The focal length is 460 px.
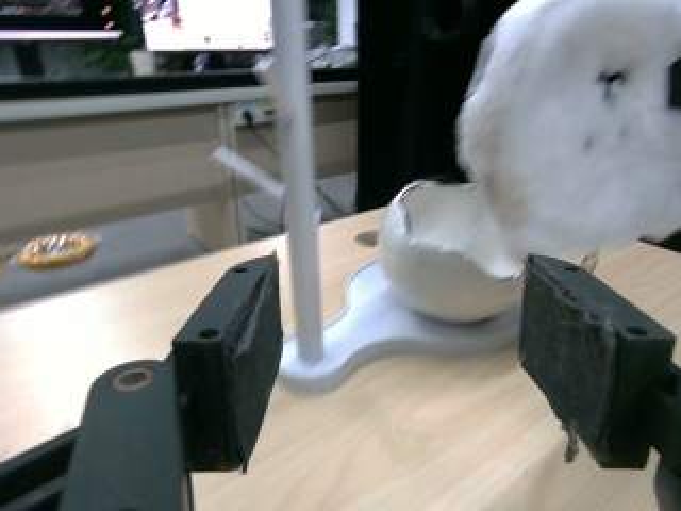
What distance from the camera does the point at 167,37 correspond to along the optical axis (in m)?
1.653

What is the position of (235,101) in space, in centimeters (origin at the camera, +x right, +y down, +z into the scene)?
(-34.9, -51.5, 155.9)

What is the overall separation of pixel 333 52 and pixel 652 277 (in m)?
1.731

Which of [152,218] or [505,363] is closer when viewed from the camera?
[505,363]

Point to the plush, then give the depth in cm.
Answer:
[588,128], 19.7 cm

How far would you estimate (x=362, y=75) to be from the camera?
53.56 inches

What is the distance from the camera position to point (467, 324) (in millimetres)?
373

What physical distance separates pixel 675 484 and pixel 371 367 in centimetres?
29.6

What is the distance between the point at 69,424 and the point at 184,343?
0.296 meters

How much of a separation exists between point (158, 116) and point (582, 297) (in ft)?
5.081

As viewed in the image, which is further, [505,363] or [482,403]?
[505,363]

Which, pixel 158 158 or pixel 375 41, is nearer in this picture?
pixel 375 41

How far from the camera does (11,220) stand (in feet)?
4.305

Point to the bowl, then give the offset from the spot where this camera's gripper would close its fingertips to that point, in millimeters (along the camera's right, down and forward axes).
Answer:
(439,267), offset (56, 1, 218)

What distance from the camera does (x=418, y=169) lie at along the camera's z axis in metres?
1.451

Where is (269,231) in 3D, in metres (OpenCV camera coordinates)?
(-0.320, -0.111, 2.122)

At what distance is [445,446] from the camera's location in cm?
28.0

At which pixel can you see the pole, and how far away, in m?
(294, 160), 0.275 m

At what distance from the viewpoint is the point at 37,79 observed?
89.2 centimetres

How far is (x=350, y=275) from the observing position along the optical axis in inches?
19.15
